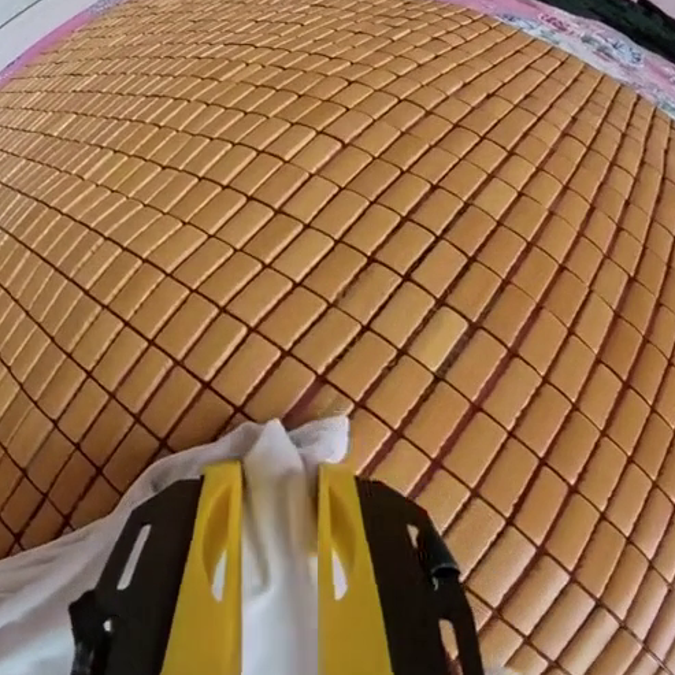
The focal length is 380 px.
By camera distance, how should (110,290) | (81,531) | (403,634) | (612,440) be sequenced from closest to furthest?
(403,634)
(81,531)
(612,440)
(110,290)

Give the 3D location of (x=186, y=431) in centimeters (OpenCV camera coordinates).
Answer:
(-8.2, 4.9, 19.5)

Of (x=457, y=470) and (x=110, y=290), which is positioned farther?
(x=110, y=290)

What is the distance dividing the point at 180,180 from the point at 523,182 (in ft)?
0.85

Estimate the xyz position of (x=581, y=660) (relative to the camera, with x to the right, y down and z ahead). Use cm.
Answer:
(14.7, 15.8, 14.0)

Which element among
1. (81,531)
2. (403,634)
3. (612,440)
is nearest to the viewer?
(403,634)

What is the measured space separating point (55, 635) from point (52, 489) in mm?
91

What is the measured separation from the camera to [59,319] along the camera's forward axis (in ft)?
0.78

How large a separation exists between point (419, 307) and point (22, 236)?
0.34 m

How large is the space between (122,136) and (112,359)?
25.8 centimetres

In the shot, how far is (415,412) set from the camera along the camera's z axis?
201 mm

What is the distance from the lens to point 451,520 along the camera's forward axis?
0.577ft

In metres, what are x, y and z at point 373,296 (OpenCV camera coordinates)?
(0.021, -0.024, 0.232)

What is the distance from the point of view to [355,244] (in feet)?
0.82

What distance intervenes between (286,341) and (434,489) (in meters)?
0.11

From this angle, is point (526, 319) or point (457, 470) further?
point (526, 319)

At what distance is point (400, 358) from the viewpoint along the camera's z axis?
0.22 metres

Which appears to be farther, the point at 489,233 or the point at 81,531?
the point at 489,233

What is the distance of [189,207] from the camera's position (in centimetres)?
27.3

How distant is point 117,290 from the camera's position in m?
0.24

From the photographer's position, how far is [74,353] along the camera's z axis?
0.728 feet

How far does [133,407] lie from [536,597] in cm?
25.0

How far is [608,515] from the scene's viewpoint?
177mm
